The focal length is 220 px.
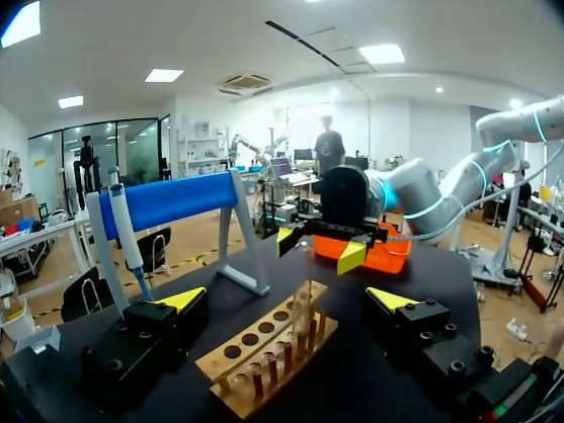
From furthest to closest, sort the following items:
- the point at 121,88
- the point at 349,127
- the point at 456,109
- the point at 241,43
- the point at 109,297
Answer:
the point at 349,127 → the point at 456,109 → the point at 121,88 → the point at 241,43 → the point at 109,297

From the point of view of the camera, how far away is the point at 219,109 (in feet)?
15.491

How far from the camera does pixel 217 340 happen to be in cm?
31.7

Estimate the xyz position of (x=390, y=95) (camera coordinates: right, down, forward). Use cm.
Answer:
(247.6, -267.5, 396.7)

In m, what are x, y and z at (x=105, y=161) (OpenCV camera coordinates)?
(-4.407, -1.260, 3.927)

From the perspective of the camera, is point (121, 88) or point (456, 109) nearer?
point (121, 88)

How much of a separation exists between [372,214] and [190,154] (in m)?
4.690

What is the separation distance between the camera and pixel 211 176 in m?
0.385

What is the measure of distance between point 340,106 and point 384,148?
157.0 centimetres

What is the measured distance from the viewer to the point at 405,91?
347.4 cm

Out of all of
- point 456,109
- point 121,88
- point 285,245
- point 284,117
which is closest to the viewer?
point 285,245

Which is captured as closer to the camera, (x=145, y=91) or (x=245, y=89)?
(x=145, y=91)

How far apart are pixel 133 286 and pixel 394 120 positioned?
5627 mm

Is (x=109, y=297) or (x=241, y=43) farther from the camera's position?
(x=241, y=43)

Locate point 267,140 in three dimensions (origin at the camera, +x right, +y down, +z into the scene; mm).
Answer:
(-406, -2036, 5901)

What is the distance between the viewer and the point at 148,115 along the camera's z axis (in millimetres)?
4475

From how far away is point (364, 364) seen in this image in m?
0.257

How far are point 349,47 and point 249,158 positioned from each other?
8.494 feet

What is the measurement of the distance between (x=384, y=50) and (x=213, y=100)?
3962 mm

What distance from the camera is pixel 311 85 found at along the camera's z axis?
3854 mm

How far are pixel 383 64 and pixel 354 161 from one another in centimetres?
189.8

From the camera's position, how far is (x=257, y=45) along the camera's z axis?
2.271m

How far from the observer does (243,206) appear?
431mm
